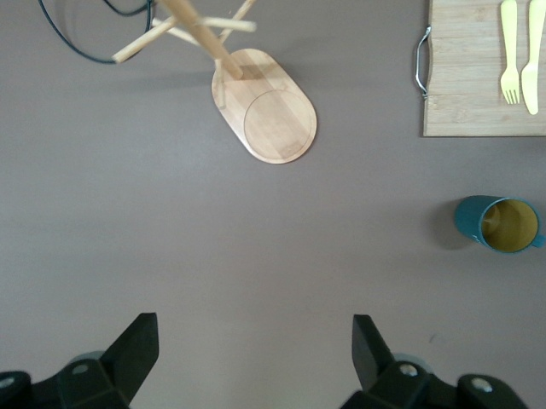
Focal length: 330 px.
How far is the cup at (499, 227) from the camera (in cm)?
51.9
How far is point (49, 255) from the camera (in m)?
0.677
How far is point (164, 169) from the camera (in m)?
0.626
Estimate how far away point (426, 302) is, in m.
0.590
